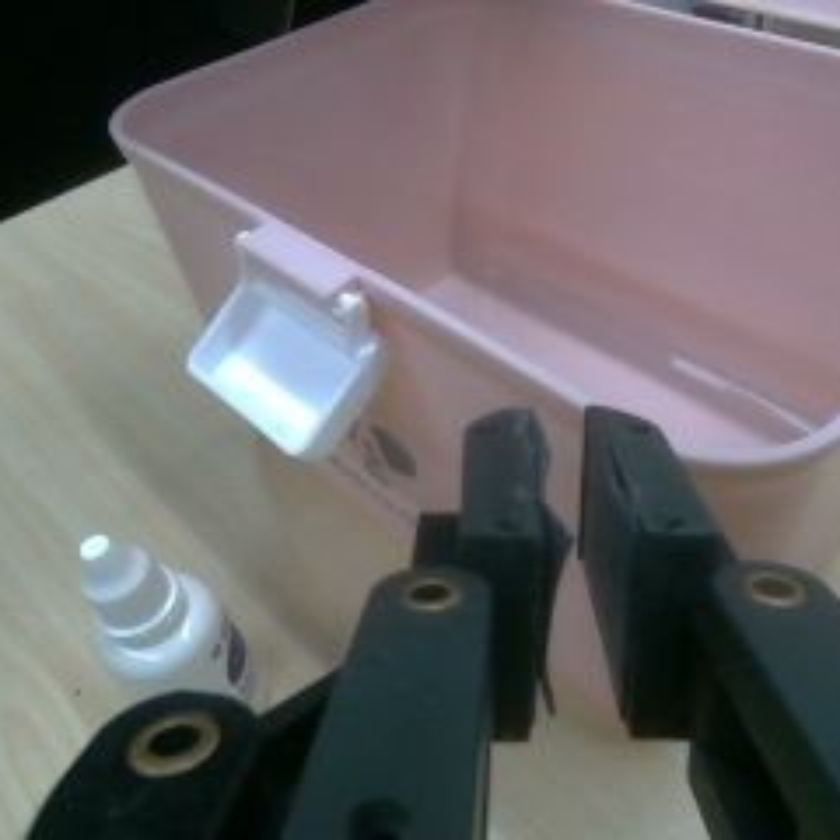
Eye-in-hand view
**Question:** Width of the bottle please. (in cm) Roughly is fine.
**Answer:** Roughly 3 cm

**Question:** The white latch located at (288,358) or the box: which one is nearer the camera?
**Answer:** The white latch

